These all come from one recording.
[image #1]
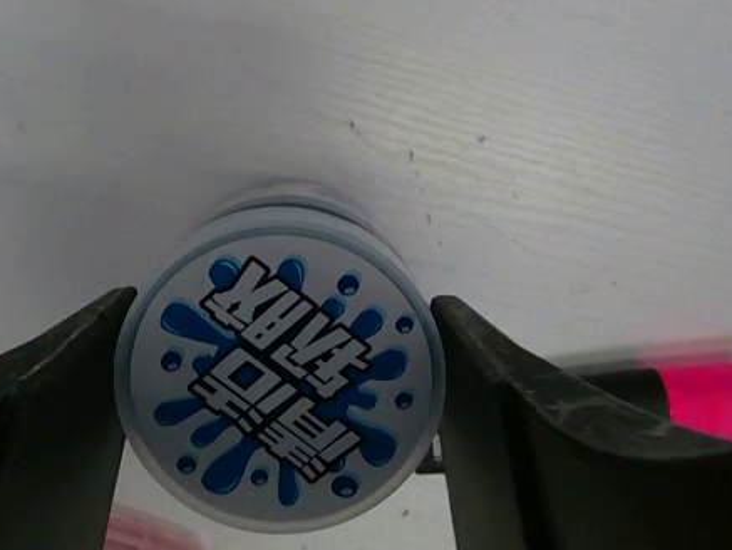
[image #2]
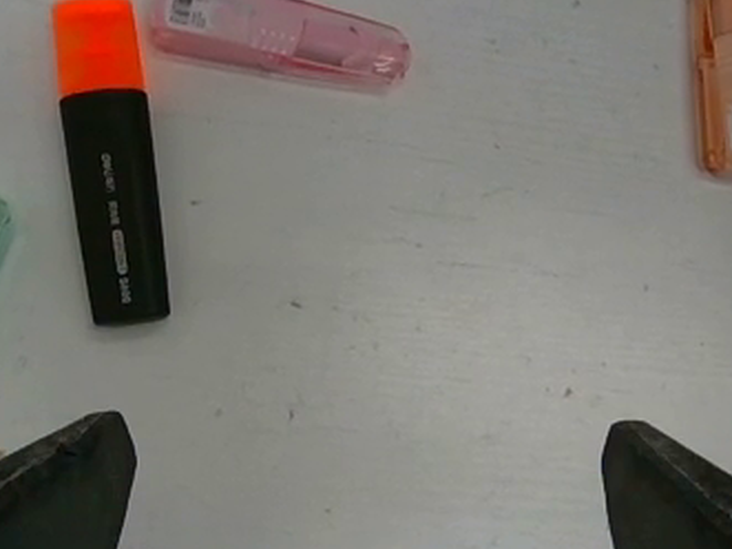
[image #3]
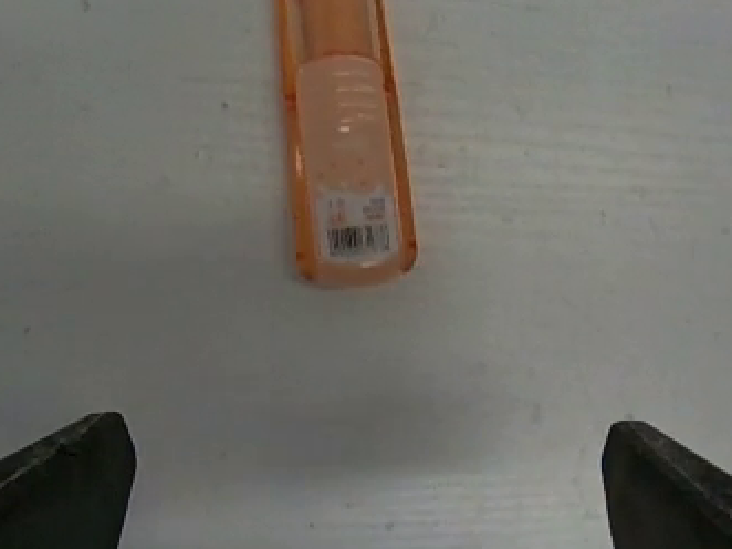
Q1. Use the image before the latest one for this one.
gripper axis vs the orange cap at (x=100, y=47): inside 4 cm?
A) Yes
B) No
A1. B) No

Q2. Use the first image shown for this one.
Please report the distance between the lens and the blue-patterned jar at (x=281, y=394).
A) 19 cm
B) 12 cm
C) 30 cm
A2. B) 12 cm

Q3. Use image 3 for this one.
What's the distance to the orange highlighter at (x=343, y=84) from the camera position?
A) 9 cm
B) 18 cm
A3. B) 18 cm

